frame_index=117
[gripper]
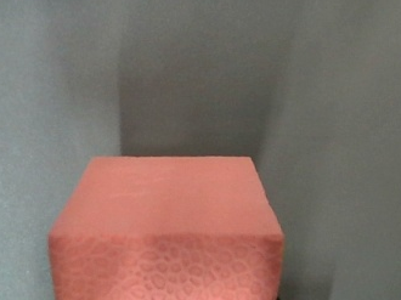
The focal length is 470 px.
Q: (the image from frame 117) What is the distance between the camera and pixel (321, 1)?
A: Roughly 203 millimetres
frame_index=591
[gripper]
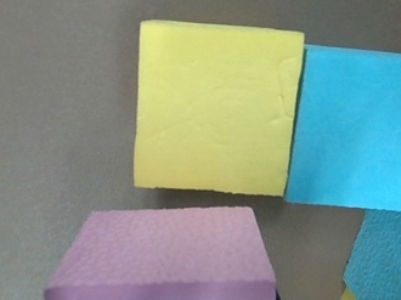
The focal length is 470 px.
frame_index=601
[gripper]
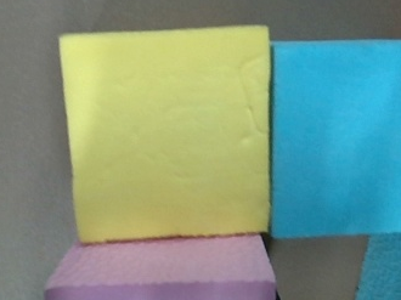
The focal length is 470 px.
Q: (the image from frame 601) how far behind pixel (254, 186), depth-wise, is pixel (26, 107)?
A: Roughly 51 millimetres
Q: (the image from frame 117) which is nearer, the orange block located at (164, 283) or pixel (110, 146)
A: The orange block located at (164, 283)
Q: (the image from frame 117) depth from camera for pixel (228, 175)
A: Roughly 156 millimetres
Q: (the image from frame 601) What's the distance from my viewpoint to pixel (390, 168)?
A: Roughly 142 millimetres
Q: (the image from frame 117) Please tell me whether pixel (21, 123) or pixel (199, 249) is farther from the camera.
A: Pixel (21, 123)
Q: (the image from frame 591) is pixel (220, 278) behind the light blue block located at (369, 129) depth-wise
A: No
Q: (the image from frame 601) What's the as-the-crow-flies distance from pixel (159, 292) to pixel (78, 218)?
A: Roughly 37 millimetres
